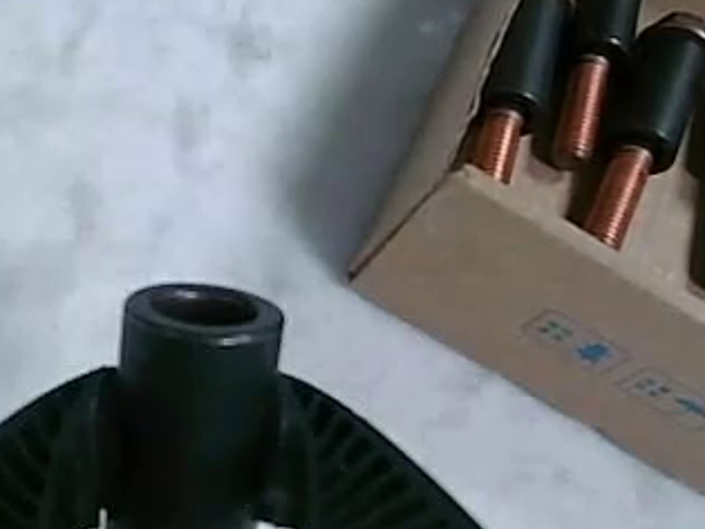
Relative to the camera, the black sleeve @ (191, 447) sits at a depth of 12.1 cm.
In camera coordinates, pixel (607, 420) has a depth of 22.3 cm.
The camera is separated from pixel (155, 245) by 22.0 cm.
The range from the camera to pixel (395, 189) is 23.5 cm.
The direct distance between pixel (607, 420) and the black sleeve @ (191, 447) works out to 12.5 cm.
